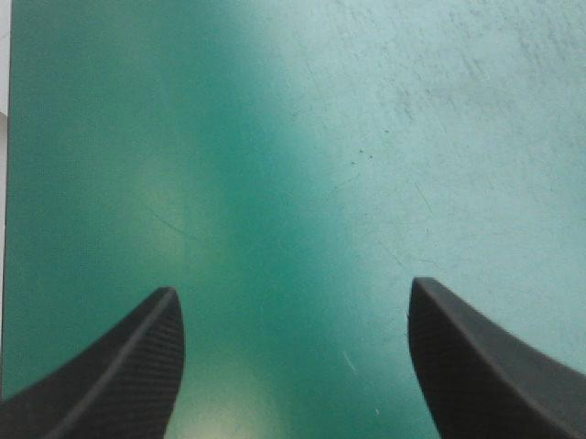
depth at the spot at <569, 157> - 36 cm
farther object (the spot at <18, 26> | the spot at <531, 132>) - The spot at <18, 26>
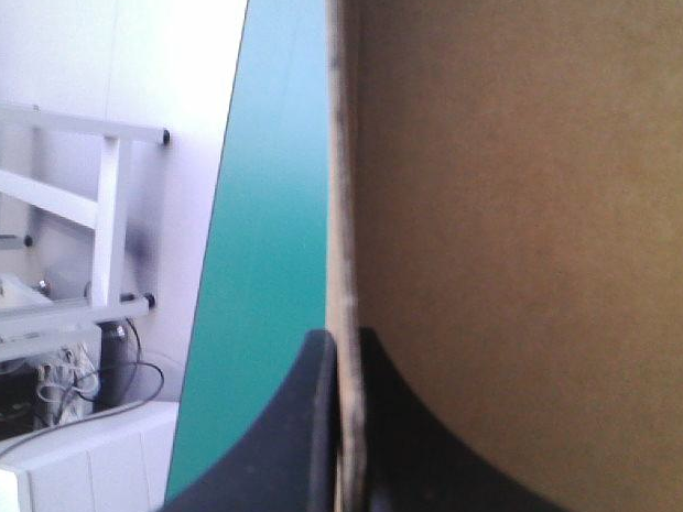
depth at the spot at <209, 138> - 136 cm
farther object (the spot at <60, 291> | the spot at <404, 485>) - The spot at <60, 291>
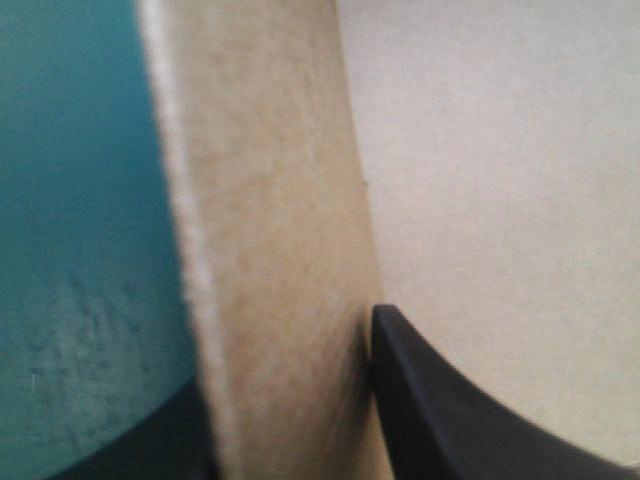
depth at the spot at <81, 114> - 17 cm
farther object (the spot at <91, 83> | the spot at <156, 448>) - The spot at <91, 83>
